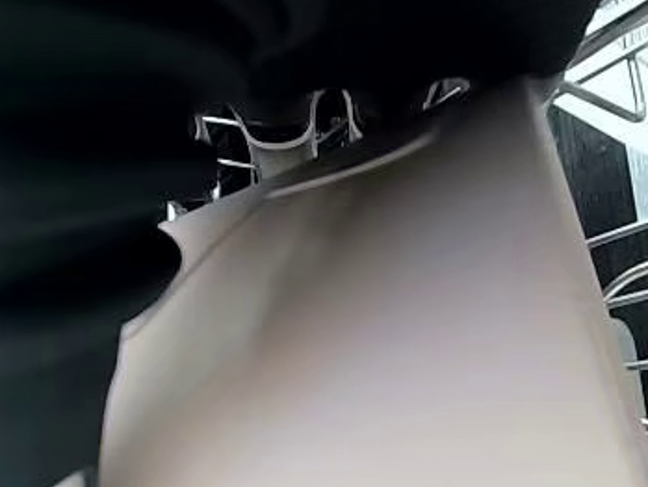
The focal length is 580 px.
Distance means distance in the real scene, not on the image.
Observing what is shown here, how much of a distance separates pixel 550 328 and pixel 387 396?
0.091ft

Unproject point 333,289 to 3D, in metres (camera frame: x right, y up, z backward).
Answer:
(0.002, -0.008, -0.104)

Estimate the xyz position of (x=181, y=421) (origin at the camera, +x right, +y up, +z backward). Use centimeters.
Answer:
(-2.5, -3.1, -10.0)

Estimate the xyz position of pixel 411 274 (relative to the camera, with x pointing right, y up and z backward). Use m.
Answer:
(0.015, -0.005, -0.101)

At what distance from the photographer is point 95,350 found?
0.068 metres

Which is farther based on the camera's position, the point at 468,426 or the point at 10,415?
the point at 468,426

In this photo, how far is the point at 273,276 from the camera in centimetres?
10.8

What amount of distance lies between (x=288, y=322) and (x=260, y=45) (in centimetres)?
5.2

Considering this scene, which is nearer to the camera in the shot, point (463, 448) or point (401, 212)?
point (463, 448)

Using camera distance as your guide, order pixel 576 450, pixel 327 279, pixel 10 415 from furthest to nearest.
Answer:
pixel 327 279
pixel 576 450
pixel 10 415

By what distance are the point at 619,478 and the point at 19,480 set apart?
0.082 meters

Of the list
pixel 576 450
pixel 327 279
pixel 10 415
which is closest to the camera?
pixel 10 415

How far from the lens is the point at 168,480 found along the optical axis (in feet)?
0.319

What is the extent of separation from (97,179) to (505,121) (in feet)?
0.232

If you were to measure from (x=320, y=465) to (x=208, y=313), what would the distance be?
3.5 centimetres

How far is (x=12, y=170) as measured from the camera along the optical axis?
1.97 inches

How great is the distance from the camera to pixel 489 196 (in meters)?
0.101

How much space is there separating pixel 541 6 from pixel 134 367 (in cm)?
8.5

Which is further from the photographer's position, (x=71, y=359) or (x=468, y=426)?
(x=468, y=426)

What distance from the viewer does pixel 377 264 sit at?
0.104m

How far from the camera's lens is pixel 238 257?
0.369ft

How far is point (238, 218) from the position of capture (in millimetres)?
118

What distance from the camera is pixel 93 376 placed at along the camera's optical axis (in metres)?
0.070
